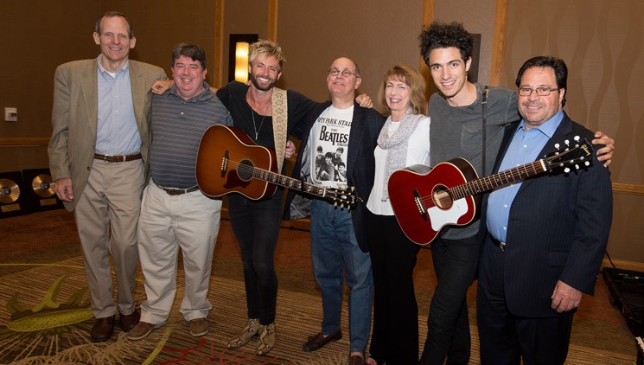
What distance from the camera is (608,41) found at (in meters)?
5.25

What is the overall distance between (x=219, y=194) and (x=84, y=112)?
956 millimetres

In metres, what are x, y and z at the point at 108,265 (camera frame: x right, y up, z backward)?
(-1.38, -0.54, -3.25)

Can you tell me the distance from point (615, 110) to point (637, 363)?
3.34m

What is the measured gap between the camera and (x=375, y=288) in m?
2.76

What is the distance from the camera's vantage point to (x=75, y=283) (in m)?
4.11

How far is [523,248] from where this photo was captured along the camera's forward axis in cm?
202

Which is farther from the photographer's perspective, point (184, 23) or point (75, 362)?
point (184, 23)

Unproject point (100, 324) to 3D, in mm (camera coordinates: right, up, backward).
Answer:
(-1395, -896, -3167)

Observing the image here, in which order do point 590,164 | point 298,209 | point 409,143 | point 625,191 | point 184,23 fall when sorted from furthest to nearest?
point 184,23 → point 625,191 → point 298,209 → point 409,143 → point 590,164

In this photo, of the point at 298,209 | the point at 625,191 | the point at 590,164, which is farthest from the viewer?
the point at 625,191

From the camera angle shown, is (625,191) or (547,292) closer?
(547,292)

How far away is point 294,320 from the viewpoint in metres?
3.59

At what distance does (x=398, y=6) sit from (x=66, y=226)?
480cm

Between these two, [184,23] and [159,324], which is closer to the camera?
[159,324]

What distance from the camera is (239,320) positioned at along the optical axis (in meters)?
3.54

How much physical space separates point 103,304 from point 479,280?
2.32 meters

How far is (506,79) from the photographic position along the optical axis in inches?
221

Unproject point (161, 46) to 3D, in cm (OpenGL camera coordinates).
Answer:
(-230, 195, -717)

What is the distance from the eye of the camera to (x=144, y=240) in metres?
3.13

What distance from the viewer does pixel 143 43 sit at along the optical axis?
23.8 ft

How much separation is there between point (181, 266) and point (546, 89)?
373 centimetres

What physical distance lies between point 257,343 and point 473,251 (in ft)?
4.96
